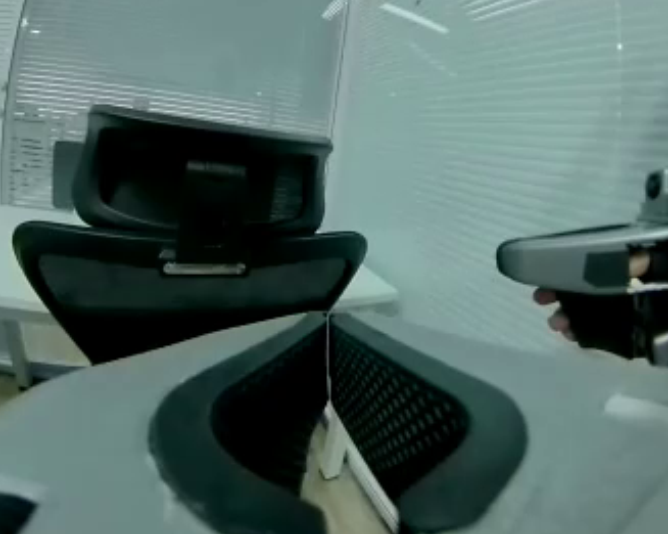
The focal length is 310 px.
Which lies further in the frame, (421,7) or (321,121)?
(321,121)

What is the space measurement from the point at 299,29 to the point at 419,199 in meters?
0.845

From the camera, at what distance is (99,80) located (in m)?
0.757

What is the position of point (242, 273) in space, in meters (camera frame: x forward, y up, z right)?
(0.377, -0.010, -0.112)

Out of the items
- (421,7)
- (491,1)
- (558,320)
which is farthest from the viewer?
(421,7)

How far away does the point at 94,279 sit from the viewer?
354 millimetres

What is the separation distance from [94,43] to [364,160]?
103.4cm

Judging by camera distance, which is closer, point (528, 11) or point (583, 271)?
point (583, 271)

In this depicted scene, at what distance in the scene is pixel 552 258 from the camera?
14.8cm

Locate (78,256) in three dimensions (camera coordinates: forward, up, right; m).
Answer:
(0.323, -0.008, -0.311)

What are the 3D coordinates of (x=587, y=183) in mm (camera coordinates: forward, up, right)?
(408, 107, 412)

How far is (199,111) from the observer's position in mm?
942

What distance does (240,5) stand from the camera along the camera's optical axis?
2.702 ft

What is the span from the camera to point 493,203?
0.573 m

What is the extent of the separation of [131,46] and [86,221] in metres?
0.890

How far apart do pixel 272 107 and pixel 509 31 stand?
861 mm

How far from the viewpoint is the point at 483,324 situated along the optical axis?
629mm

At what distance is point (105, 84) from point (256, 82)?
55.2 centimetres

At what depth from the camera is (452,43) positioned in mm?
577

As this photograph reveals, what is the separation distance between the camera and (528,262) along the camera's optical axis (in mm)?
158

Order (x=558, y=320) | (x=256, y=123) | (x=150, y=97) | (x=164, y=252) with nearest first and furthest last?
(x=558, y=320) < (x=164, y=252) < (x=150, y=97) < (x=256, y=123)

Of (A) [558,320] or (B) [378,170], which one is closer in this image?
(A) [558,320]

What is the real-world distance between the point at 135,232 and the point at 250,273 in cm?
15.6
